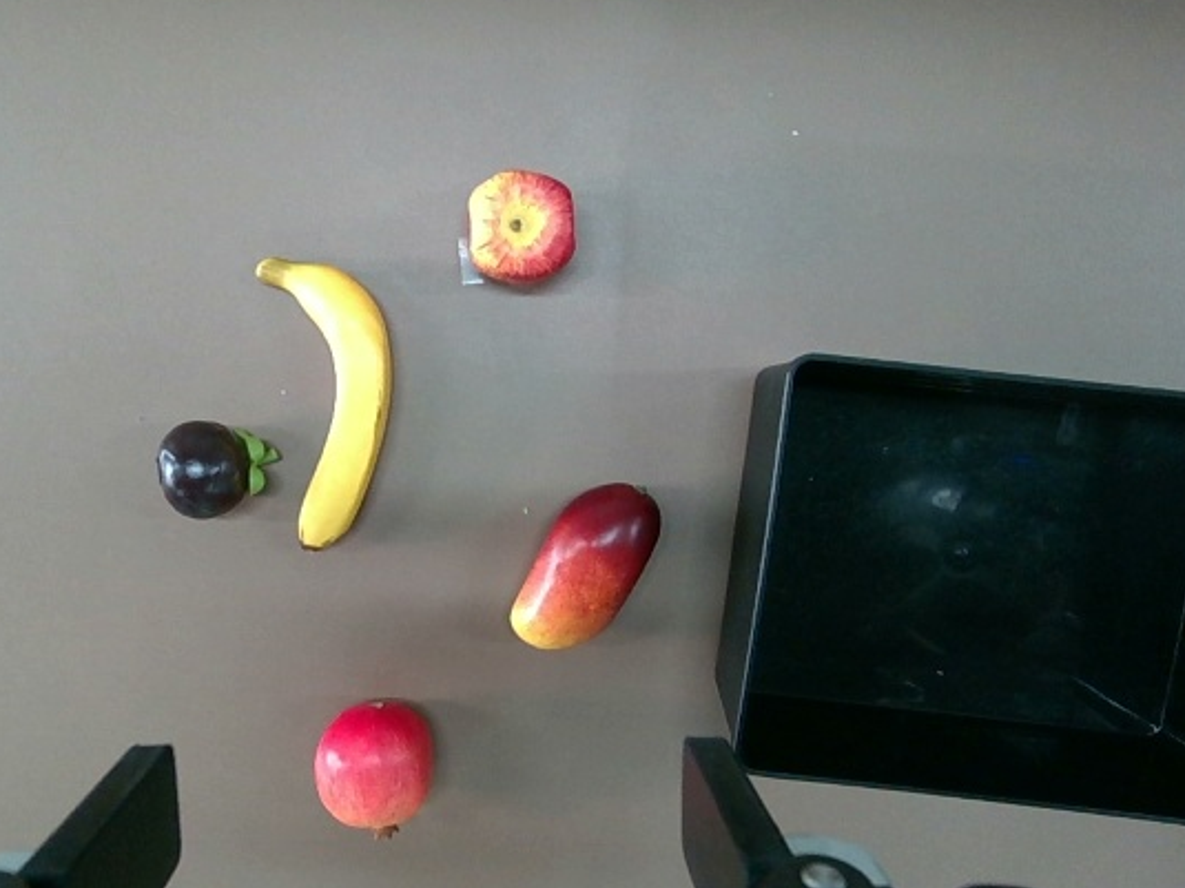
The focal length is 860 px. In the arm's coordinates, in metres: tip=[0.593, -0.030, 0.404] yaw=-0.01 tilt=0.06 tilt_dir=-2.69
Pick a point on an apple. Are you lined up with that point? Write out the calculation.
Apple: pixel (519, 211)
Going straight down, the gripper lands at: (509, 458)
Gap right in the image: about 0.010 m
Gap up in the image: about 0.152 m
Image right, in the arm's axes = (cos(yaw), sin(yaw)) = (cos(-0.01), sin(-0.01)) = (1.000, -0.010)
Image up, in the arm's axes = (-sin(yaw), cos(yaw)) = (0.010, 1.000)
Move = gap right * image right + gap up * image up = 0.010 * (1.000, -0.010) + 0.152 * (0.010, 1.000) = (0.012, 0.152) m
Target = tip + move = (0.593, -0.030) + (0.012, 0.152) = (0.605, 0.122) m
Length of the move = sqrt(0.012^2 + 0.152^2) = 0.152 m
Lined up (within 0.02 m)? 0.152 >= 0.02, so no
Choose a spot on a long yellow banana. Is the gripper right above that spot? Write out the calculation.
Long yellow banana: pixel (346, 315)
Going straight down, the gripper lands at: (509, 458)
Gap right in the image: about -0.100 m
Gap up in the image: about 0.095 m
Image right, in the arm's axes = (cos(yaw), sin(yaw)) = (cos(-0.01), sin(-0.01)) = (1.000, -0.010)
Image up, in the arm's axes = (-sin(yaw), cos(yaw)) = (0.010, 1.000)
Move = gap right * image right + gap up * image up = -0.100 * (1.000, -0.010) + 0.095 * (0.010, 1.000) = (-0.099, 0.096) m
Target = tip + move = (0.593, -0.030) + (-0.099, 0.096) = (0.494, 0.066) m
Length of the move = sqrt((-0.099)^2 + 0.096^2) = 0.138 m
Lined up (within 0.02 m)? 0.138 >= 0.02, so no
